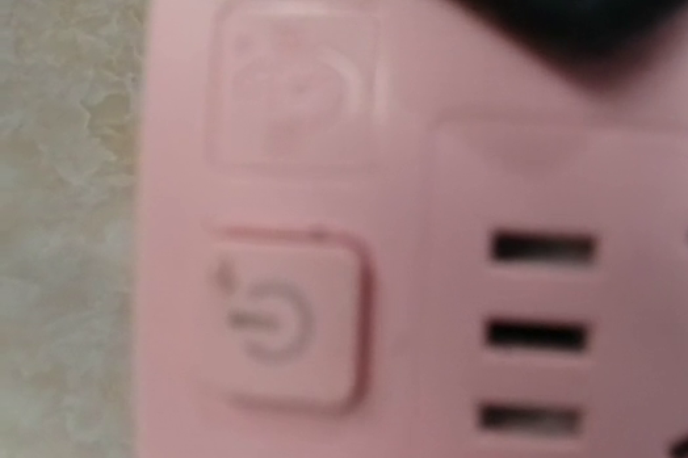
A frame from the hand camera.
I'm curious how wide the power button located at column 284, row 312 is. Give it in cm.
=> 1.1cm
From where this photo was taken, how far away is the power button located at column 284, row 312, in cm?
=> 4.6cm
